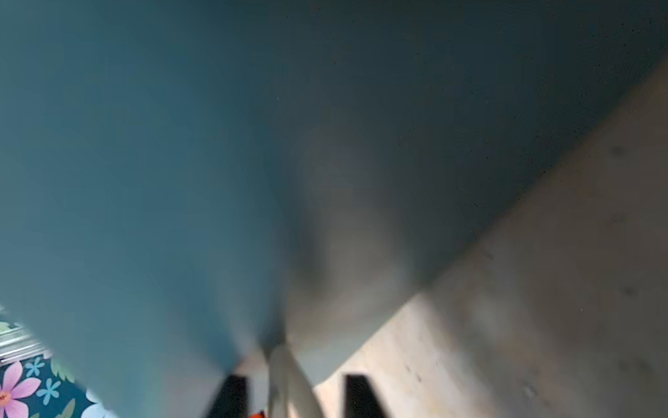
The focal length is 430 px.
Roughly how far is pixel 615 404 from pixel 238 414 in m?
0.06

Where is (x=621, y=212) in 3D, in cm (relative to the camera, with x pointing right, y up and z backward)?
(4.0, 0.0, -6.5)

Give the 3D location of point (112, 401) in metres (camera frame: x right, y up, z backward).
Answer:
(-0.054, -0.043, -0.104)

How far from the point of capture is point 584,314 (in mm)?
75

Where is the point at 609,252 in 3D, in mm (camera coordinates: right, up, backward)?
(40, -5, -69)

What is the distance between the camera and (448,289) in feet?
0.34

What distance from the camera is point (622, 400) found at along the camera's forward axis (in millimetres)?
73

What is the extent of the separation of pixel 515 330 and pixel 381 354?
0.06 meters

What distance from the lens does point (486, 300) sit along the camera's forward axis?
0.309 ft

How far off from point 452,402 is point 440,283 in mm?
28

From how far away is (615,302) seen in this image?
0.230ft

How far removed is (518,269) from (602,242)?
1.7cm

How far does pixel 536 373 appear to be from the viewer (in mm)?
87

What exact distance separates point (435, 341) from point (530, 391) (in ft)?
0.09

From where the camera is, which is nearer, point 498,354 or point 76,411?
point 498,354

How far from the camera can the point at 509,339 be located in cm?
9.1

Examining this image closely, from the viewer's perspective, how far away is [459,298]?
101 millimetres

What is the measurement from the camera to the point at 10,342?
70.5 cm
